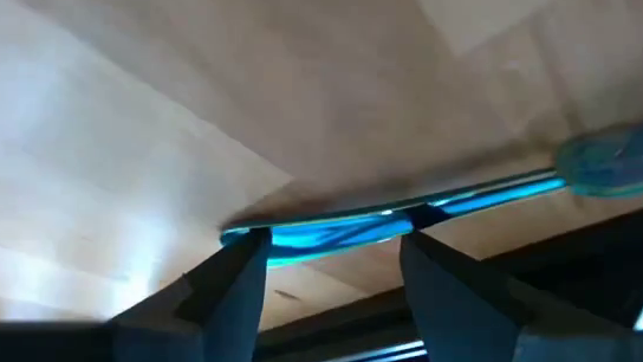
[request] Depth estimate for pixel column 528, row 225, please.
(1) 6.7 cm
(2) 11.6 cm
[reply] (2) 11.6 cm
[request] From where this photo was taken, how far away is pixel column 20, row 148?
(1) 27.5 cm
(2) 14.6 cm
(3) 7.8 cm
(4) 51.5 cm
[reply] (3) 7.8 cm
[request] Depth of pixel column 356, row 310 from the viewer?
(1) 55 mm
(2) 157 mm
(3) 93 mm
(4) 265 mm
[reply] (2) 157 mm
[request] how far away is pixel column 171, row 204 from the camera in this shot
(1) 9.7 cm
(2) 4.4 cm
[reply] (1) 9.7 cm
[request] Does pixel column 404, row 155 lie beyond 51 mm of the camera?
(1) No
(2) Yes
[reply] (2) Yes
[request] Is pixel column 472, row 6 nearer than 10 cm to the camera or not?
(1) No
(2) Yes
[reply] (2) Yes
